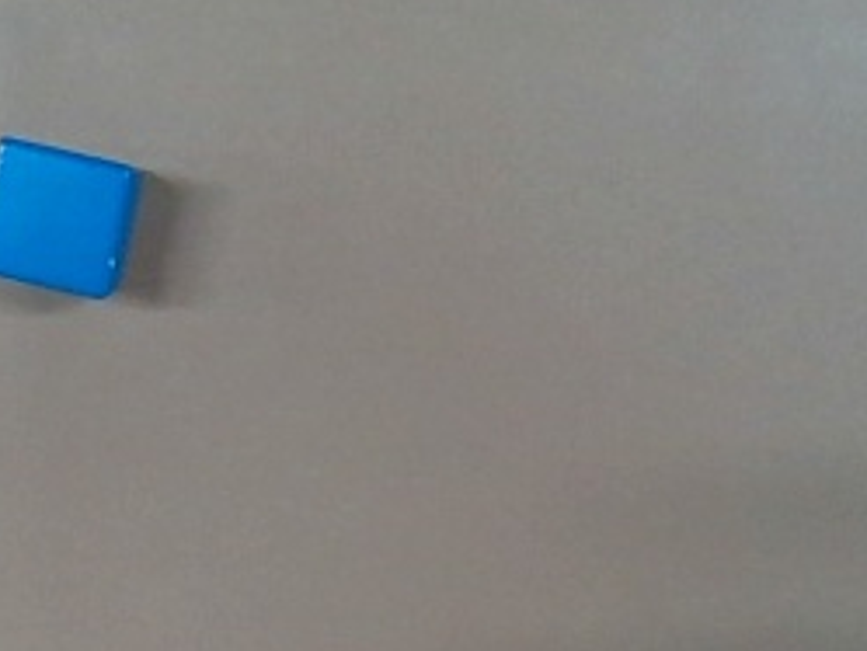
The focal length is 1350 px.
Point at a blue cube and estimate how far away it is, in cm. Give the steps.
Pixel: (60, 221)
Edge pixels: (44, 286), (74, 150)
Span in the image = √((74 − 44)² + (286 − 150)²) = 139 px
Real span ≈ 5.0 cm
Depth = focal length × real span / span in the image = 1350 × 5.0 / 139 = 48.6 cm
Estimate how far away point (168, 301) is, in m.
0.543
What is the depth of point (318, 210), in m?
0.535
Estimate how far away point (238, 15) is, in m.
0.521
